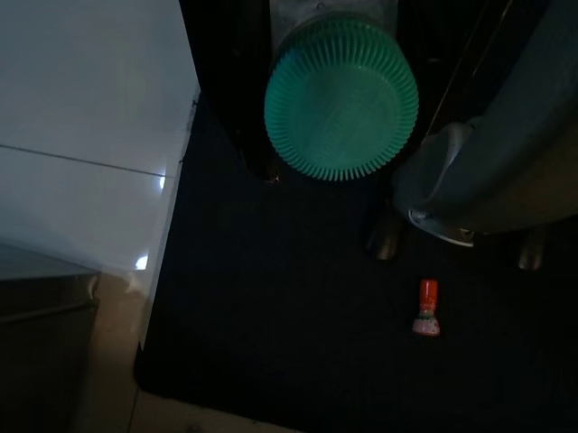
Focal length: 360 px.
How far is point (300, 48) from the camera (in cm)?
6.4
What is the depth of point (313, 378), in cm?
57.7
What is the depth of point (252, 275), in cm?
59.5
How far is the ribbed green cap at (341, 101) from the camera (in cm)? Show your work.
Physical span ≈ 3.1 cm
Opposite edges: (305, 174), (379, 27)
Span in pixels = √((379 − 305)² + (174 − 27)²) = 165 px
Distance = focal length × physical span / span in pixels = 360 × 3.1 / 165 = 6.8 cm
